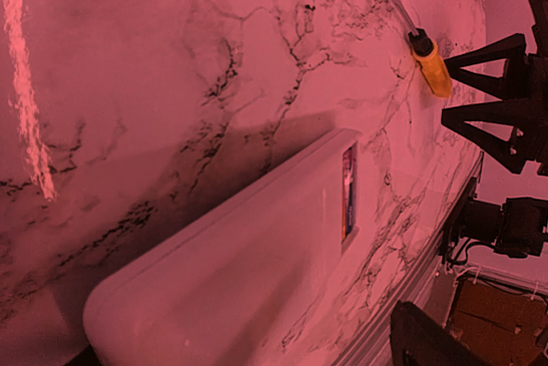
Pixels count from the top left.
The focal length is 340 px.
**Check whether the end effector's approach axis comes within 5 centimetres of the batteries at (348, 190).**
yes

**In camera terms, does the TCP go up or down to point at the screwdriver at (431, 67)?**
up

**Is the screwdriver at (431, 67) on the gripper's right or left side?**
right

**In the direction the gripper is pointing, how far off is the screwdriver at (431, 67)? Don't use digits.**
seventeen centimetres

